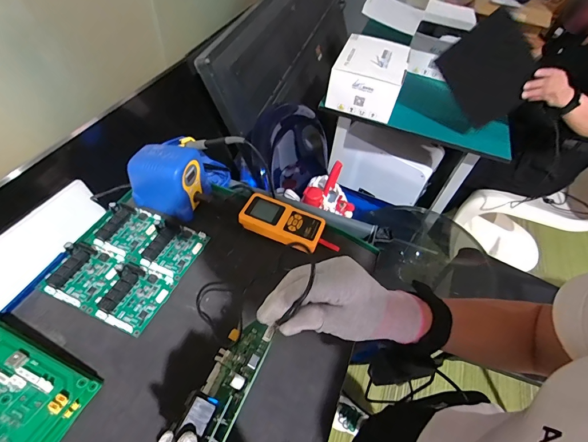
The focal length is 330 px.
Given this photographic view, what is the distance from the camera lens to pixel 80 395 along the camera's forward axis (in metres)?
0.381

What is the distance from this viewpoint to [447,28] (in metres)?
1.214

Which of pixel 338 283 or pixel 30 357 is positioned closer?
pixel 338 283

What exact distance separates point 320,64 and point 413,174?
2.237ft

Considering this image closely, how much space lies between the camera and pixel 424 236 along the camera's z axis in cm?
131.4

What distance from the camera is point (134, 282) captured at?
488mm

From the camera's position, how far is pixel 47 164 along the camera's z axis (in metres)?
1.108

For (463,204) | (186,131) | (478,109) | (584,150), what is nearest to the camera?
(478,109)

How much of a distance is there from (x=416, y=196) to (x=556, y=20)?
995mm

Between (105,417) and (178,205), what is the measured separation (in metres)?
0.311

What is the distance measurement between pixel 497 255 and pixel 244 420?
57.45 inches

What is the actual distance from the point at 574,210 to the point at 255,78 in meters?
1.251

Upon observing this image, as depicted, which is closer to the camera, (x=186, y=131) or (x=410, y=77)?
(x=410, y=77)

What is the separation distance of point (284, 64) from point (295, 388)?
122.9 cm

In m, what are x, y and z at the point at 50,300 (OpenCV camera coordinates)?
(-0.346, 0.114, 0.466)

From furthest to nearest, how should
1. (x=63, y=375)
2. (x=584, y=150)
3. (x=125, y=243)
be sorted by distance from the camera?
(x=584, y=150) → (x=125, y=243) → (x=63, y=375)

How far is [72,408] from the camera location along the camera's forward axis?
373mm

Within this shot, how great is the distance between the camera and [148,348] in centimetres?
44.1

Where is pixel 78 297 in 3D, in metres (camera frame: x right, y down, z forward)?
(-0.313, 0.111, 0.474)

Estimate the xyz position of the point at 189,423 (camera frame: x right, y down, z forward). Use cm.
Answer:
(-7.8, 15.1, 24.4)

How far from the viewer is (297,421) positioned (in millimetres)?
400

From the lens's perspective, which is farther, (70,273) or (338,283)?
(70,273)

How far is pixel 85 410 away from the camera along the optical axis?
391mm
